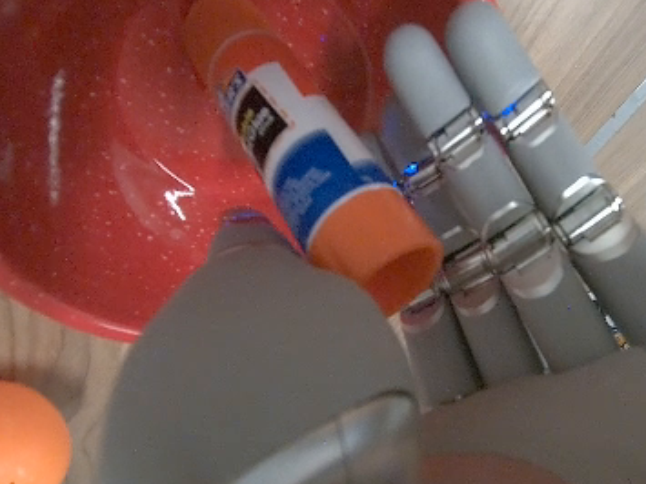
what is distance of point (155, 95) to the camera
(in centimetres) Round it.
16 centimetres
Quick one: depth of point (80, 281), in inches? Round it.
6 inches
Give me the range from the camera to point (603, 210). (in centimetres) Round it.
7 centimetres
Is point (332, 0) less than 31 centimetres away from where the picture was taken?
Yes
